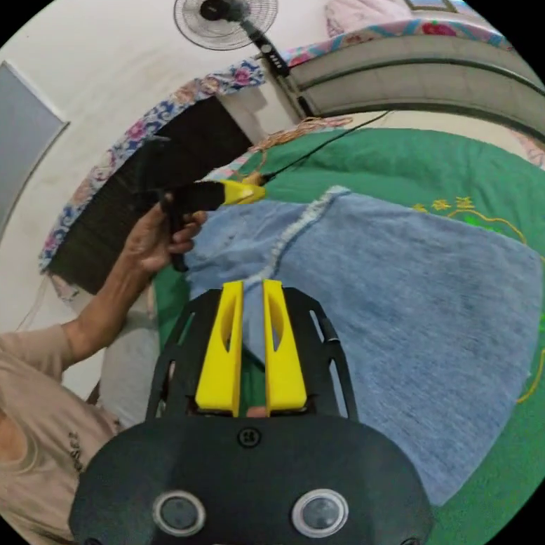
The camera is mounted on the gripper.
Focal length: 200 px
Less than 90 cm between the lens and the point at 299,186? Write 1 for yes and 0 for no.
1
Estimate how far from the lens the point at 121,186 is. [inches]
Roughly 41 in from the viewpoint.
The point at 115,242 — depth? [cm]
Looks like 117 cm.
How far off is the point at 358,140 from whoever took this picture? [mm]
582 mm.
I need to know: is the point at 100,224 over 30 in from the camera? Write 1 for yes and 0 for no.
1
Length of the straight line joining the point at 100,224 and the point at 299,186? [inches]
I get 54 in.
